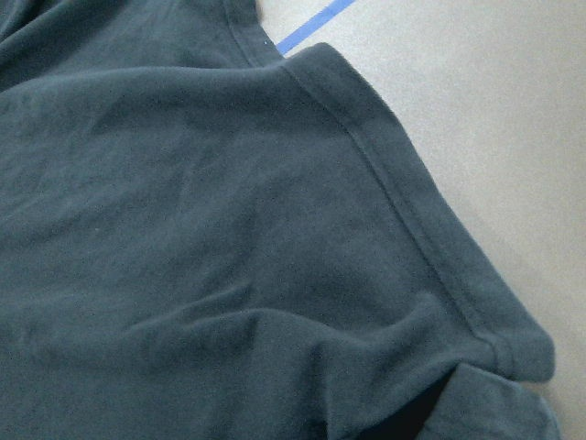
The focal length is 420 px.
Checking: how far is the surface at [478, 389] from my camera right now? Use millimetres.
Roughly 153 millimeters from the viewpoint.
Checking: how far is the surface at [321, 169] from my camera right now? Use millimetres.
Roughly 206 millimeters from the viewpoint.
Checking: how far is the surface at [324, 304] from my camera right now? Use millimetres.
Roughly 188 millimeters from the viewpoint.
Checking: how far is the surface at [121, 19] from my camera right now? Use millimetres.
Roughly 307 millimeters from the viewpoint.
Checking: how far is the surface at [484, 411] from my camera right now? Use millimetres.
Roughly 151 millimeters from the viewpoint.
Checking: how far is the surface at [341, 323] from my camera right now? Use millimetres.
Roughly 183 millimeters from the viewpoint.
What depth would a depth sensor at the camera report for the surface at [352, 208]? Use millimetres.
197 millimeters or so.
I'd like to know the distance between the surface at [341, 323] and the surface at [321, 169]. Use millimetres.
Best guess: 73 millimeters.
